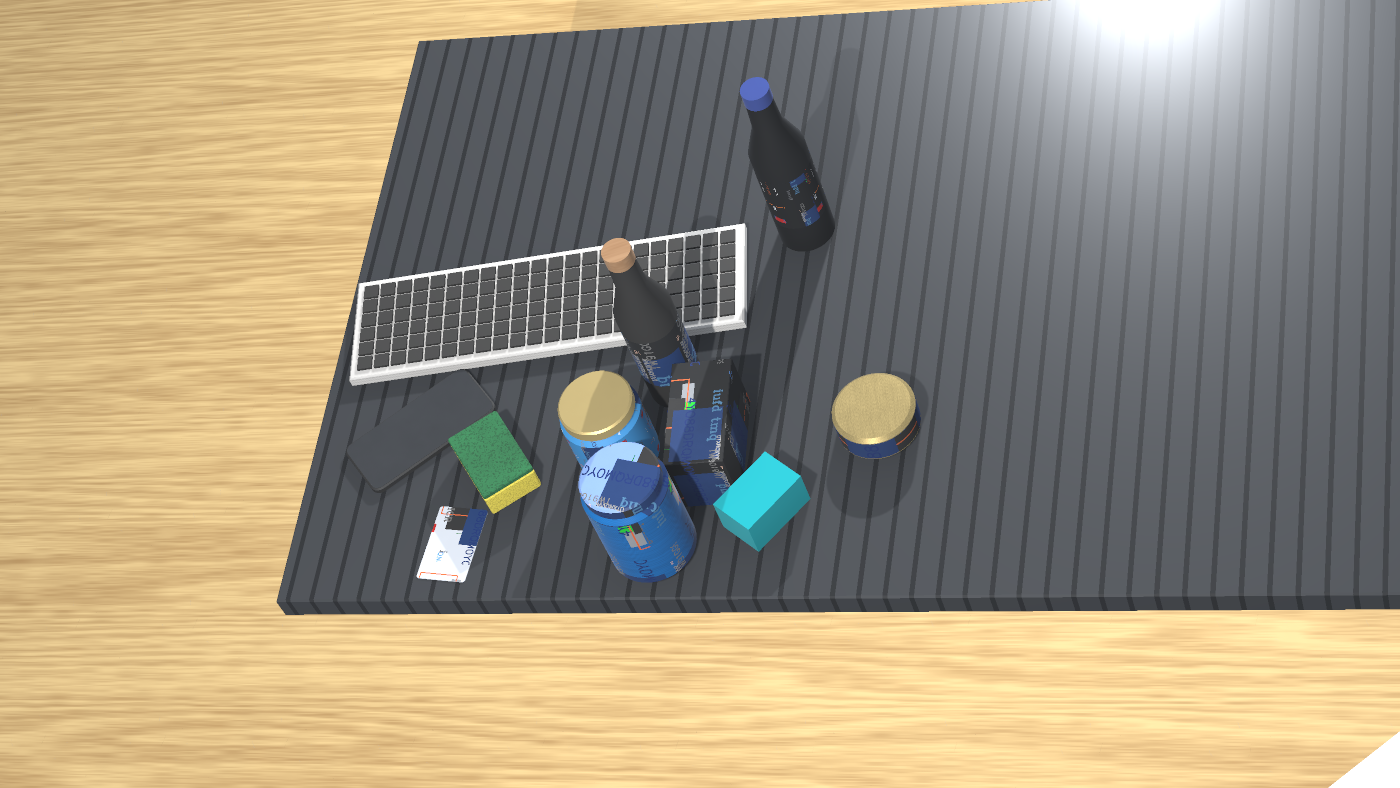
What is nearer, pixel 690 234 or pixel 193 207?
pixel 690 234

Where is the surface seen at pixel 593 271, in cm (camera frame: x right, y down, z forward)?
(-11.3, -13.0, 318.4)

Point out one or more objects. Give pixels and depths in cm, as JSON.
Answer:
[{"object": "can", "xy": [876, 415], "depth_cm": 296.0}, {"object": "card", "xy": [452, 544], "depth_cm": 304.8}]

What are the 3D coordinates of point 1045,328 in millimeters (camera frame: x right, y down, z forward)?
(347, -66, 3010)

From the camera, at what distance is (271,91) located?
460.2 centimetres

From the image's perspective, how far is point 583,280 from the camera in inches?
125.36

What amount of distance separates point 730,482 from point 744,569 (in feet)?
0.287

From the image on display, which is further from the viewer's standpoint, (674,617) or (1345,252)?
(674,617)

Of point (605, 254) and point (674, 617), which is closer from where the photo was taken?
point (605, 254)

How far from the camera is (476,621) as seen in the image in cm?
394.1

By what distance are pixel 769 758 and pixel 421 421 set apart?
80.3cm

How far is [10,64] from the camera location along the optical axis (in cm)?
479.1

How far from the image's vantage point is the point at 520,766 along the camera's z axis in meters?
3.797

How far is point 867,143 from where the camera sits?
10.525ft

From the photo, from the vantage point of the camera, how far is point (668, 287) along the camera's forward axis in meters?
3.145

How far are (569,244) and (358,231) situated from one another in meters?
1.211

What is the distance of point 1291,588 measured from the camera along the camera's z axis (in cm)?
277.0

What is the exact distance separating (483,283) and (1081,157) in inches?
25.55
